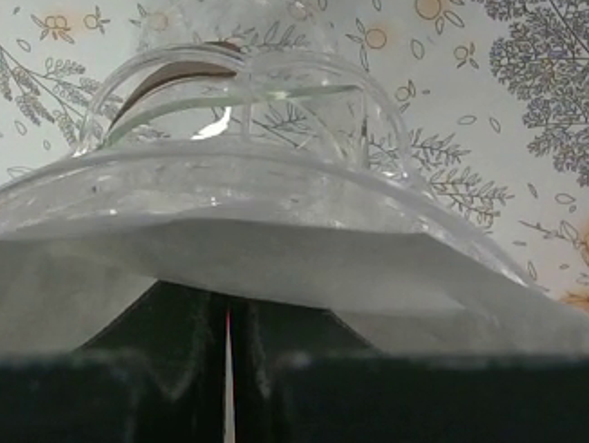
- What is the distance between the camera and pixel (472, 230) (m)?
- That's 0.316 m.
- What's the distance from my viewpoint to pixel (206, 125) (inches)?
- Looks like 11.1 in.
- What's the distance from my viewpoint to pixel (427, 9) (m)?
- Roughly 0.281 m.
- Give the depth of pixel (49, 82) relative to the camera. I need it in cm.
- It's roughly 28.7 cm from the lens.
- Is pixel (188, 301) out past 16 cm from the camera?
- Nope
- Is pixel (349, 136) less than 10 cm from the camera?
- Nope
